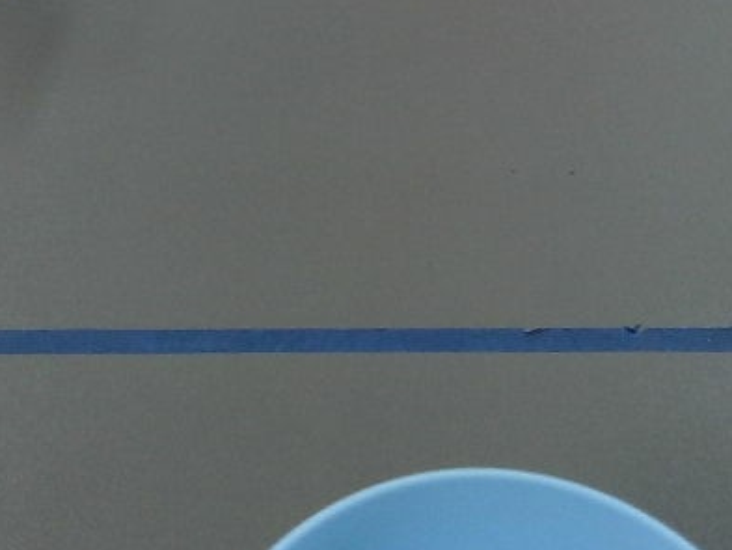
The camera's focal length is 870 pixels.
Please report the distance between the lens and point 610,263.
28.2 cm

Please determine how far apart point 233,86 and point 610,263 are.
17.3 cm

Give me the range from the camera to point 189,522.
21.8 cm

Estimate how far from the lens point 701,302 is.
26.8 cm

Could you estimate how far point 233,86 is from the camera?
36.4 cm

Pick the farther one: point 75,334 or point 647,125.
point 647,125

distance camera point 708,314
26.4 cm

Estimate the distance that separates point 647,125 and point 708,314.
10.2 cm

